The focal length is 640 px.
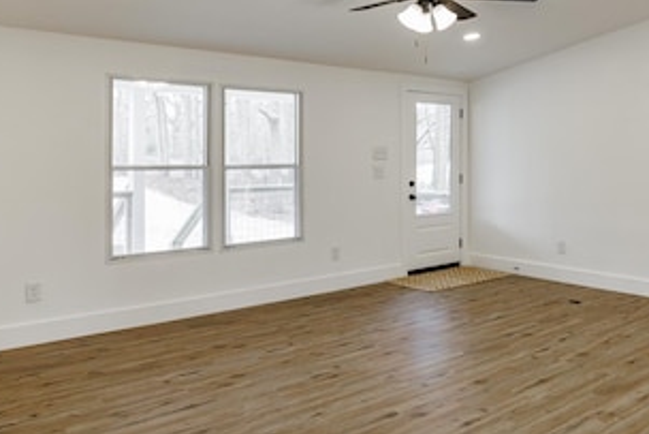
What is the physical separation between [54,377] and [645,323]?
429 centimetres

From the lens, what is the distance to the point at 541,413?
343 centimetres

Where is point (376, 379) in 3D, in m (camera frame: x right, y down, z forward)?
(0.36, 1.00, 4.14)

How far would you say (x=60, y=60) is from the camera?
5243mm

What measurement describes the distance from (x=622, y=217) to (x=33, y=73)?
524 centimetres

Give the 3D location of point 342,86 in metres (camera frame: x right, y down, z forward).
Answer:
(0.21, -1.37, 6.62)

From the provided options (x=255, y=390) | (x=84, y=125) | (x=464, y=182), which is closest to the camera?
(x=255, y=390)

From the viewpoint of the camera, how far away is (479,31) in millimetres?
5723

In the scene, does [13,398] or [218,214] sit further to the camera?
[218,214]

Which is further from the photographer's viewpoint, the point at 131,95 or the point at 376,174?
the point at 376,174

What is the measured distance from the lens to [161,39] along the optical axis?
546 centimetres

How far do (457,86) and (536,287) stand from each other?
2.62 meters

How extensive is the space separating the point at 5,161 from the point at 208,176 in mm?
1529

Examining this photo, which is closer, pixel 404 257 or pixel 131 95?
pixel 131 95

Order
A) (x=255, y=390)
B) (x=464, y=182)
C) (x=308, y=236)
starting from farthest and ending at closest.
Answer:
1. (x=464, y=182)
2. (x=308, y=236)
3. (x=255, y=390)

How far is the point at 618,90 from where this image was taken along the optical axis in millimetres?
5872

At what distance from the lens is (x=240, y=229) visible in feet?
20.4

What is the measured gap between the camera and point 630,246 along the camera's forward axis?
19.4 feet

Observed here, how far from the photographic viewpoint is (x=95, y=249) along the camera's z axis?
5493 millimetres

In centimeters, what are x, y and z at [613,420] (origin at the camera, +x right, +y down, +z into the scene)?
(154, 107, 328)

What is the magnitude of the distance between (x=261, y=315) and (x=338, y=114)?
2.14 meters

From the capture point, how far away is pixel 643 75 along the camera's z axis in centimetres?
563

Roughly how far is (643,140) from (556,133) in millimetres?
1048
